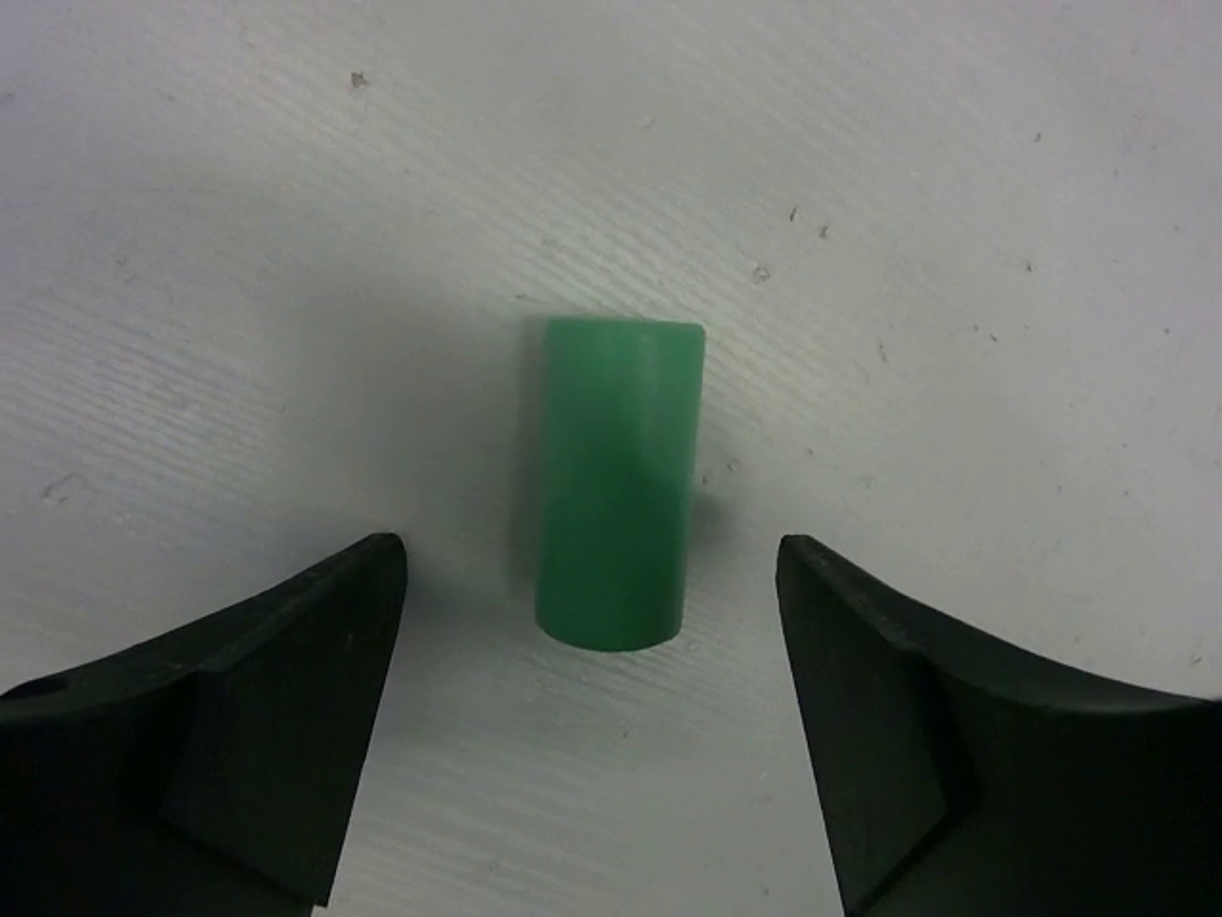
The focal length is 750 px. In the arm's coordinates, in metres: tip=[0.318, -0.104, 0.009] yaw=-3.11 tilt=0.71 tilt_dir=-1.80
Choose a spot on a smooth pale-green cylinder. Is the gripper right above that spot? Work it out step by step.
Smooth pale-green cylinder: at (621, 411)
Going straight down, the gripper lands at: (582, 587)
Error right in the image ≈ 0.004 m
Error up in the image ≈ 0.036 m
Image right, in the arm's axes = (cos(yaw), sin(yaw)) = (cos(-3.11), sin(-3.11)) = (-1.000, -0.032)
Image up, in the arm's axes = (-sin(yaw), cos(yaw)) = (0.032, -1.000)
Move = error right * image right + error up * image up = 0.004 * (-1.000, -0.032) + 0.036 * (0.032, -1.000) = (-0.003, -0.036) m
Target = tip + move = (0.318, -0.104) + (-0.003, -0.036) = (0.315, -0.140) m
Length of the move = sqrt((-0.003)^2 + (-0.036)^2) = 0.036 m
Lined up (within 0.02 m)? 0.036 >= 0.02, so no
